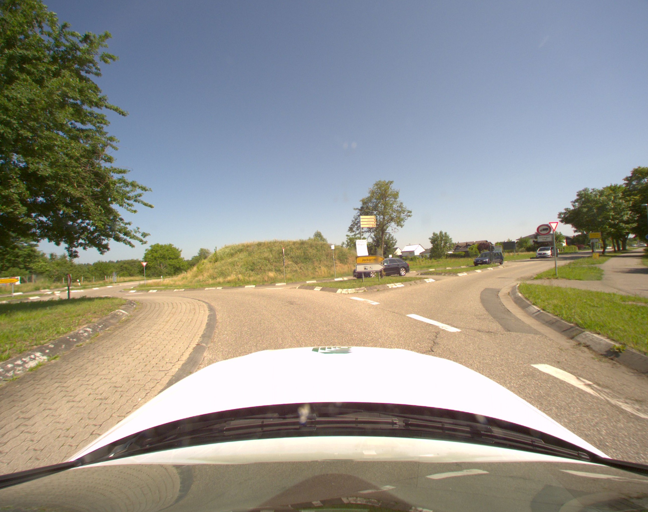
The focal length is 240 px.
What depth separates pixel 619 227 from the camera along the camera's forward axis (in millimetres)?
28706

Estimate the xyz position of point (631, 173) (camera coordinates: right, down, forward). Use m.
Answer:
(40.16, -10.58, 32.13)

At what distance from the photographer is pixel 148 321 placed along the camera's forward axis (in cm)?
557

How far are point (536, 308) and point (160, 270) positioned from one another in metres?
80.3

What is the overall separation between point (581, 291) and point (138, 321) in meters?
13.0

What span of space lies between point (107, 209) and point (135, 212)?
2.09m

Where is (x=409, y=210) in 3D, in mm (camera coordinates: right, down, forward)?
(4303, -2305, 12959)

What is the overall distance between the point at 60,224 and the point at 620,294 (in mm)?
17835

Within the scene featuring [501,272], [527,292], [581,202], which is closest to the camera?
[527,292]

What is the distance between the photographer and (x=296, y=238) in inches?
1277

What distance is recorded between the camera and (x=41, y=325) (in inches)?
182

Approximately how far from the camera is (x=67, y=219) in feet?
25.1

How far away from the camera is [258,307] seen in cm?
754

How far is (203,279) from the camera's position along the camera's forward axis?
26.8m

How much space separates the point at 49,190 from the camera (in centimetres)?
658

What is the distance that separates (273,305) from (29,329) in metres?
4.95

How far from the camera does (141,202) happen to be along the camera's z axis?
9.87 m

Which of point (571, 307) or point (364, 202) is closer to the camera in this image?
point (571, 307)

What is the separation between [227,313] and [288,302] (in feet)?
6.82

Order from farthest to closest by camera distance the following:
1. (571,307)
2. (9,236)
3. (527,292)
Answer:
(9,236) > (527,292) > (571,307)

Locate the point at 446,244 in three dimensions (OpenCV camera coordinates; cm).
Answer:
(2202, -187, 4510)

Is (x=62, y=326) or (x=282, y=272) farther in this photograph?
(x=282, y=272)
